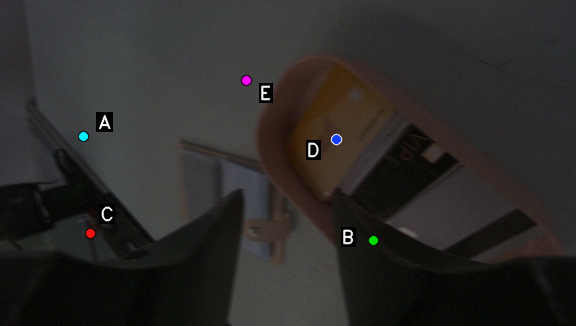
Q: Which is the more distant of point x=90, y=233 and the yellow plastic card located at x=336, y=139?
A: point x=90, y=233
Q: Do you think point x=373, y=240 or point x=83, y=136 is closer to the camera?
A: point x=373, y=240
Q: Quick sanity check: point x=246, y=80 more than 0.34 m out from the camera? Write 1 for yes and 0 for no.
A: 0
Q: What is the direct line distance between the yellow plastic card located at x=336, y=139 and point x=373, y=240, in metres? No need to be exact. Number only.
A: 0.12
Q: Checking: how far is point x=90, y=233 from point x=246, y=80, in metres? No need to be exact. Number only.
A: 0.51
